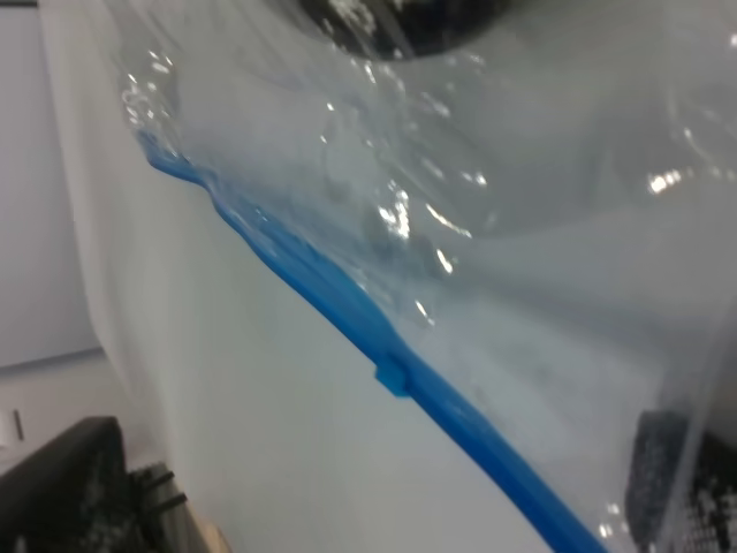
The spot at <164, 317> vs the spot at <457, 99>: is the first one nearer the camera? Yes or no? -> no
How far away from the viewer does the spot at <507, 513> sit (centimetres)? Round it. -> 17 centimeters
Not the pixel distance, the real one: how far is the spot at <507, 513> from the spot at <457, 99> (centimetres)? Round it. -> 10 centimeters
